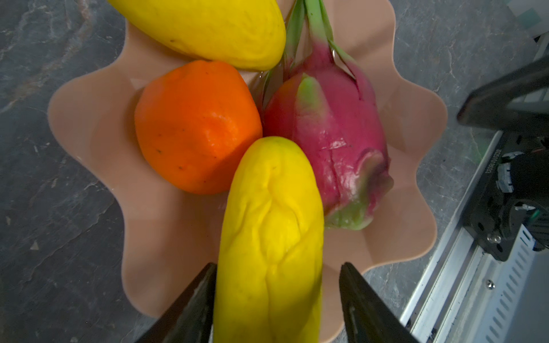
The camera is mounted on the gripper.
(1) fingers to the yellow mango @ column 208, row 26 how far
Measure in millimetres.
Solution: 127 millimetres
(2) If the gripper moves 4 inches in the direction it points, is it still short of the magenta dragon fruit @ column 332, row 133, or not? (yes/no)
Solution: no
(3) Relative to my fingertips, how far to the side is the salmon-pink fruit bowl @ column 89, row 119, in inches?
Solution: left by 3.9 inches
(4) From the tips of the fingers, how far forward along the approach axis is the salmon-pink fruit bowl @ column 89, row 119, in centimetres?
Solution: 4.2 centimetres
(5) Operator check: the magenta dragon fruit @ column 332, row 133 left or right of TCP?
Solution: right
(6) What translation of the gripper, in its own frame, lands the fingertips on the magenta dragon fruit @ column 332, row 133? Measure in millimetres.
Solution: right by 32 millimetres, up by 56 millimetres, forward by 39 millimetres
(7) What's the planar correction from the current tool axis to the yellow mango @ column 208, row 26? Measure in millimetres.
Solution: left by 36 millimetres, up by 105 millimetres
